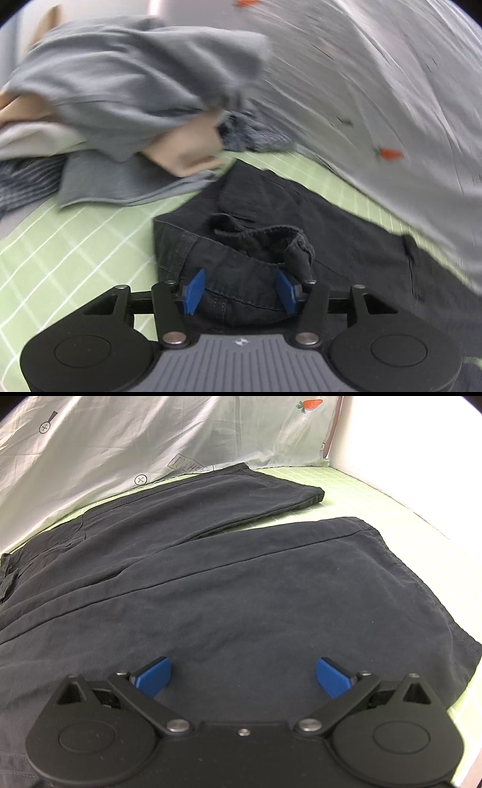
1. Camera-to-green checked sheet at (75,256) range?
approx. 19.5 centimeters
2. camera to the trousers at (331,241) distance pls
approx. 32.3 centimeters
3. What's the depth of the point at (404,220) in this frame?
approx. 46.4 centimeters
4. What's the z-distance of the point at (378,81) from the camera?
approx. 31.8 centimeters
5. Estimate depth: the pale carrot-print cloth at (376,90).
approx. 33.4 centimeters
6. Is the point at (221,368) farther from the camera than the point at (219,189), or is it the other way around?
the point at (219,189)
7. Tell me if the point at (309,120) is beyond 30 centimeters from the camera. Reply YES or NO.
YES
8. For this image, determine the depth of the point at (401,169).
approx. 41.0 centimeters
